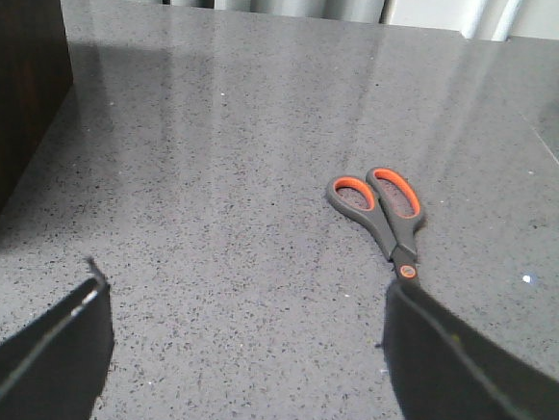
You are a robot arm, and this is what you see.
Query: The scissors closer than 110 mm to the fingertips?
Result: Nope.
